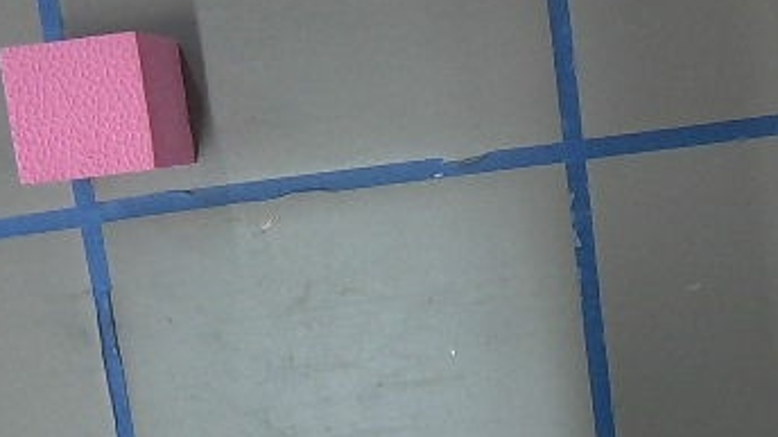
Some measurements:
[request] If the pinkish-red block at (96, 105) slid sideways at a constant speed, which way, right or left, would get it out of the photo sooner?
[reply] left
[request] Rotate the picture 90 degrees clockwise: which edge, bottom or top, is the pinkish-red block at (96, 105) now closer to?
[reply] top
